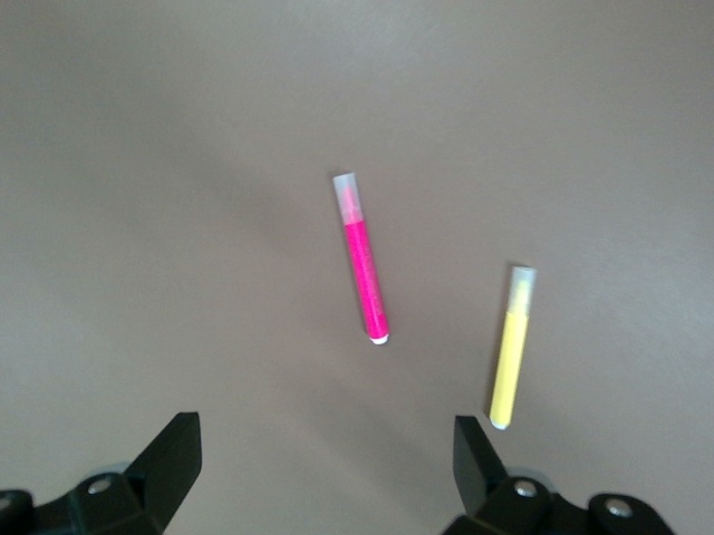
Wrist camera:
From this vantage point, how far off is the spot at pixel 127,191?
33.7 centimeters
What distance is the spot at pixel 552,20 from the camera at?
27.9 centimeters
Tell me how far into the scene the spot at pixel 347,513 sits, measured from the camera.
39.0 centimeters
